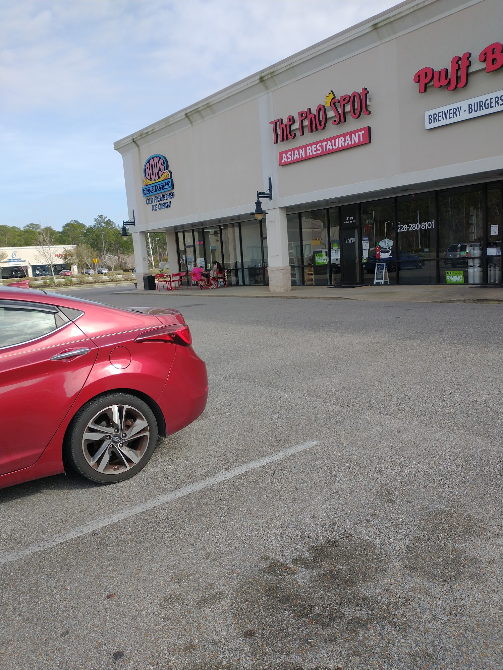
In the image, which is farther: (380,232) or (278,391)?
(380,232)

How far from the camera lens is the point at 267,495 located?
3.66 metres

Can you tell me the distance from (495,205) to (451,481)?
15.7m

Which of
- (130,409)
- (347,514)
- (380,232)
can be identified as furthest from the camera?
(380,232)

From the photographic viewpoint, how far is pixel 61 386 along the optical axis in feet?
12.1

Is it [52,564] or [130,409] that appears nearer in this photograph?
[52,564]

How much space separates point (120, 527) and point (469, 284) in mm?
16814

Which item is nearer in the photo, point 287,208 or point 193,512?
point 193,512

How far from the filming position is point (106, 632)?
2.44 m

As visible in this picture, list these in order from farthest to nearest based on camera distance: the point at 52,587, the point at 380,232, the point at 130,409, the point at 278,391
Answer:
the point at 380,232
the point at 278,391
the point at 130,409
the point at 52,587

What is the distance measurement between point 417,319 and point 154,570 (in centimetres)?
947

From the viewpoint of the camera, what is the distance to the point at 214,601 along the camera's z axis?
261 cm

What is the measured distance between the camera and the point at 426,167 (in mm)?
15945

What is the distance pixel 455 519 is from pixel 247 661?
1.61 metres

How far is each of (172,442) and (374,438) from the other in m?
1.83

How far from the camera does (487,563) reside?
109 inches

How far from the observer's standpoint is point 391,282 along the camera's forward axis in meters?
20.1

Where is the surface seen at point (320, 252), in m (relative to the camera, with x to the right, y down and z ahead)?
(2.95, -3.54, 22.72)

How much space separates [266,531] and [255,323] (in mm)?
9608

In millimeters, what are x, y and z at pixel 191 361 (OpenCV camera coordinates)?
(-509, 228, 4508)

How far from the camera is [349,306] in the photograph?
583 inches

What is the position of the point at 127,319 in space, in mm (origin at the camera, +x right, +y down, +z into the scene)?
(-993, -122, 4219)

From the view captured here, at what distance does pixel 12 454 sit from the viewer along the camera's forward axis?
11.6ft
